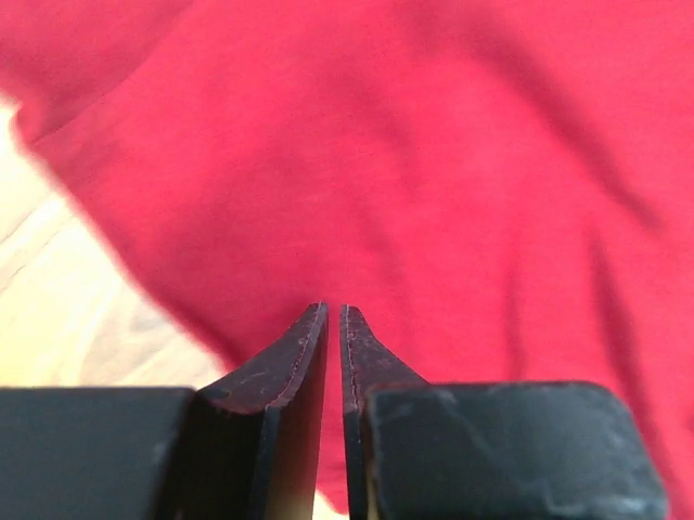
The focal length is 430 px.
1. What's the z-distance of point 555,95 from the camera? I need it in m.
0.150m.
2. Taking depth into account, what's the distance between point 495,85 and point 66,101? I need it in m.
0.142m.
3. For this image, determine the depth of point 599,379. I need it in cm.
19.0cm.
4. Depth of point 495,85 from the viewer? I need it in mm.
147mm.
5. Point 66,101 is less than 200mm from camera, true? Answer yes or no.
Yes.
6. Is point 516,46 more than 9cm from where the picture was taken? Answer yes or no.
Yes.
